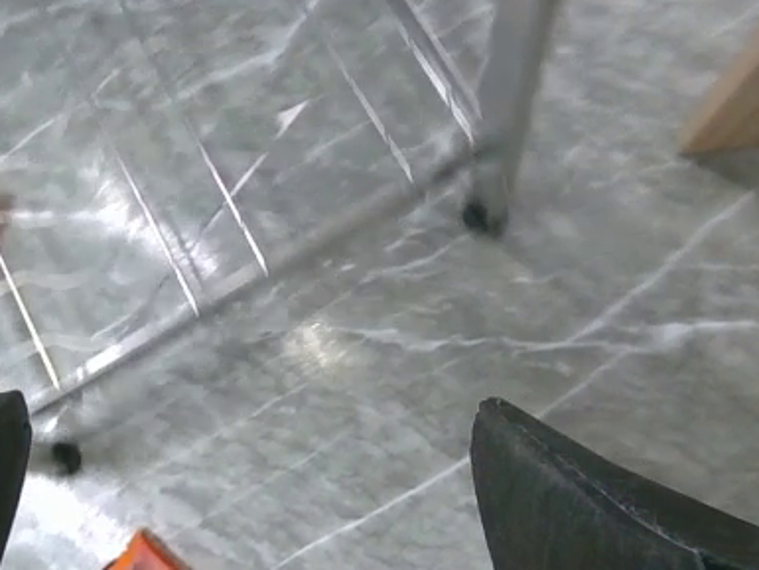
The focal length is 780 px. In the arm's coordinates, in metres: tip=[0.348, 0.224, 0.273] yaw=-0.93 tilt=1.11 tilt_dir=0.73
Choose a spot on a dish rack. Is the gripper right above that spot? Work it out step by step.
Dish rack: pixel (198, 85)
Where the gripper would land: (349, 467)
Error right in the picture ≈ -0.085 m
Error up in the picture ≈ 0.221 m
Picture right, in the arm's axes = (cos(yaw), sin(yaw)) = (cos(-0.93), sin(-0.93)) = (0.598, -0.802)
Picture up, in the arm's axes = (-sin(yaw), cos(yaw)) = (0.802, 0.598)
Move = error right × picture right + error up × picture up = -0.085 × (0.598, -0.802) + 0.221 × (0.802, 0.598) = (0.126, 0.200) m
New position = tip + move = (0.348, 0.224) + (0.126, 0.200) = (0.474, 0.424) m
Distance to move = √(0.126² + 0.200²) = 0.236 m
Lined up (within 0.02 m)? 0.236 ≥ 0.02, so no
